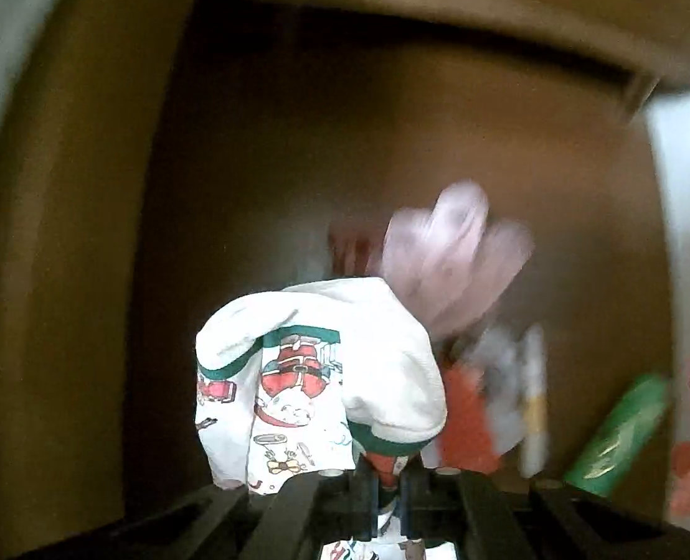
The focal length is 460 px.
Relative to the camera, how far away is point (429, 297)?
32.4 cm

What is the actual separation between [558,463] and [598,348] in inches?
4.88

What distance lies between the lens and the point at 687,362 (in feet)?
1.324

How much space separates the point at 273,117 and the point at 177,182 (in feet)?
0.389

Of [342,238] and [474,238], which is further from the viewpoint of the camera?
[342,238]

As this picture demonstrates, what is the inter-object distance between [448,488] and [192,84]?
1.656 ft

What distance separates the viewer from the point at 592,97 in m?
0.484

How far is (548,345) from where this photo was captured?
0.416 meters

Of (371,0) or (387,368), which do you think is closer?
(387,368)

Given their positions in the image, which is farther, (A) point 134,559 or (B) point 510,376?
(B) point 510,376

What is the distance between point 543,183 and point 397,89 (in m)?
0.186

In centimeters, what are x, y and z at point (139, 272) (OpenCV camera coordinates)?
(-20.3, -1.2, 42.7)

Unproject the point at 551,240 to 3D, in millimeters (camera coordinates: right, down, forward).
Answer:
(209, -45, 440)

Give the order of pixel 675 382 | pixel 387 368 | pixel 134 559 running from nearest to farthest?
pixel 134 559
pixel 387 368
pixel 675 382

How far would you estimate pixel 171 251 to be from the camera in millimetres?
432

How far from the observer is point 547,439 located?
1.299ft

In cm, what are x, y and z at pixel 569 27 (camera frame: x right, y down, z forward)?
(19.1, -23.5, 33.4)

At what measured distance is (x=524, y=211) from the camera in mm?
447

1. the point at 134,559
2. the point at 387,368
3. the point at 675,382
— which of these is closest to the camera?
the point at 134,559

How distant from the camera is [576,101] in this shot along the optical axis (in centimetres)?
48.1

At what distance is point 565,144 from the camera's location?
0.467 m

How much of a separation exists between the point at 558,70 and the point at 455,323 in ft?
1.256

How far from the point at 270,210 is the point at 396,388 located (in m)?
0.358
